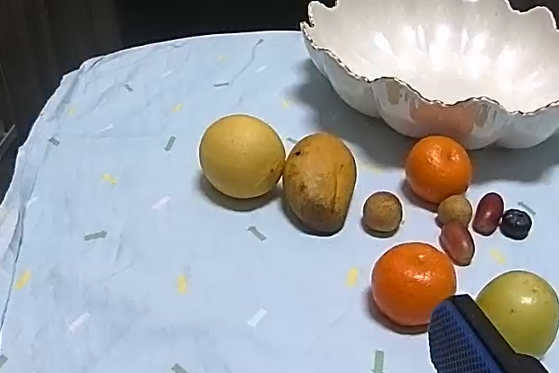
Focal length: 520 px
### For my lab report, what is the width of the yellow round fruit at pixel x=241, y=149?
Best guess: 0.055 m.

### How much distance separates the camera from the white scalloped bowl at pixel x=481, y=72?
Looks like 0.484 m.

